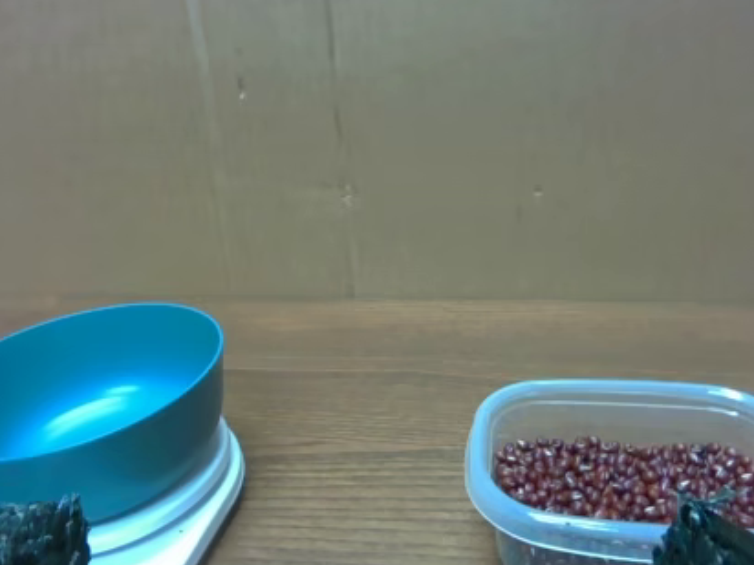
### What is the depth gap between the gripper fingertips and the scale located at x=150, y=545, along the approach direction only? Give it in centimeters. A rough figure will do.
16 centimeters

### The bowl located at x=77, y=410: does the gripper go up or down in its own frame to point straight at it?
Down

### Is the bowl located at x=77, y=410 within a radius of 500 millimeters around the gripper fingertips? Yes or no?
Yes

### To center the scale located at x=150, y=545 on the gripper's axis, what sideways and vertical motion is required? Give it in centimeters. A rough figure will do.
Left: 12 centimeters, down: 17 centimeters

